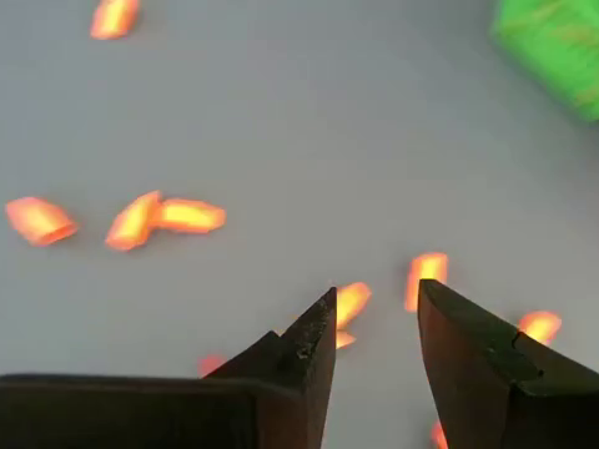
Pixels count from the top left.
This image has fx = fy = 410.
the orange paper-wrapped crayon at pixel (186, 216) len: 2.9 centimeters
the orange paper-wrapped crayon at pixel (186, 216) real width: 1.5 centimeters
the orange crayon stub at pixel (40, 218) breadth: 1.8 centimeters
